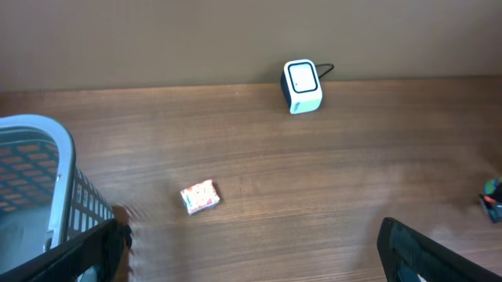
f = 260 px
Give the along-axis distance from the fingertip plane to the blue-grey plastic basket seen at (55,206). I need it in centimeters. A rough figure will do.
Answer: 14 centimeters
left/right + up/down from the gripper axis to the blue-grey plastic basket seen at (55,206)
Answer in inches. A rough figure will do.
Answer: 8 inches left, 4 inches down
